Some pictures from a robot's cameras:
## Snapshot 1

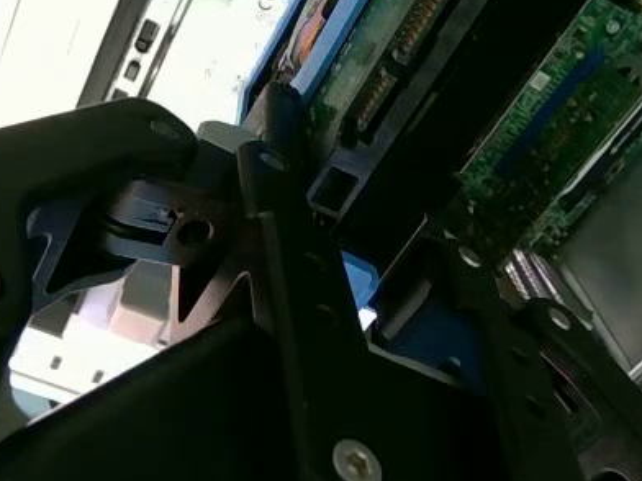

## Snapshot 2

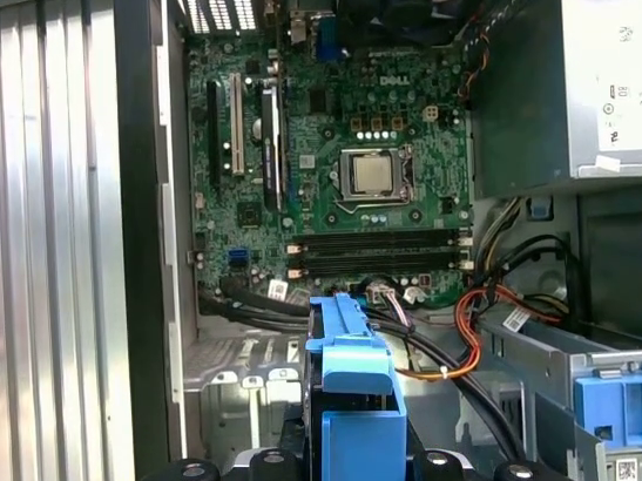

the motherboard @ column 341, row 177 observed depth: 40 cm.
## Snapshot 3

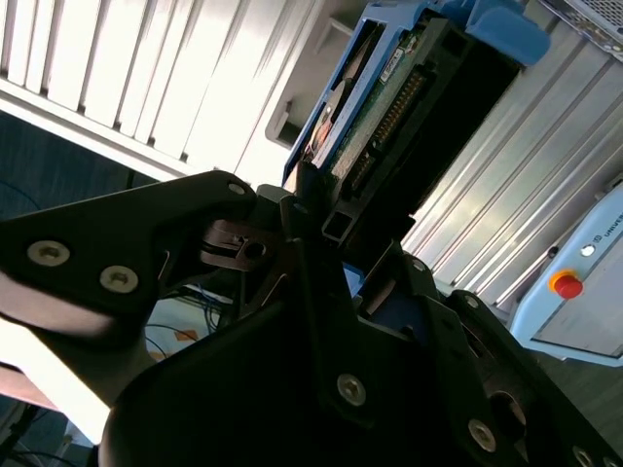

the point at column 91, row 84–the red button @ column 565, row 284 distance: 60 cm.
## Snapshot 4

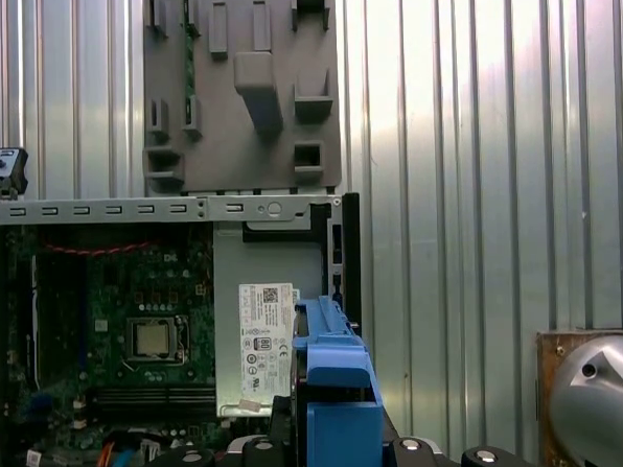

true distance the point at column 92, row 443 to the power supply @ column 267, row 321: 28 cm.
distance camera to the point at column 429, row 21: 46 cm.
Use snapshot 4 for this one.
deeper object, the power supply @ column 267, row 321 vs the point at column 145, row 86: The point at column 145, row 86.
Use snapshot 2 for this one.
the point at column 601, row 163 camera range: 28 cm.
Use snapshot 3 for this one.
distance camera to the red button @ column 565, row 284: 47 cm.
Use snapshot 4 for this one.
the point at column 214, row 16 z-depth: 44 cm.
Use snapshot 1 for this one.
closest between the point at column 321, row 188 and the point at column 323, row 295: The point at column 323, row 295.
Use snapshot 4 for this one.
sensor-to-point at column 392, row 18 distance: 46 cm.
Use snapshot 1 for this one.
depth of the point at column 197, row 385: 7 cm.
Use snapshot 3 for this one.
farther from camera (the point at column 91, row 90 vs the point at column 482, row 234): The point at column 482, row 234.
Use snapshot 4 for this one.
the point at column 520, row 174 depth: 45 cm.
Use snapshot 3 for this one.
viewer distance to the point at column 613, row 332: 55 cm.
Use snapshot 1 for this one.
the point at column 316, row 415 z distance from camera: 7 cm.
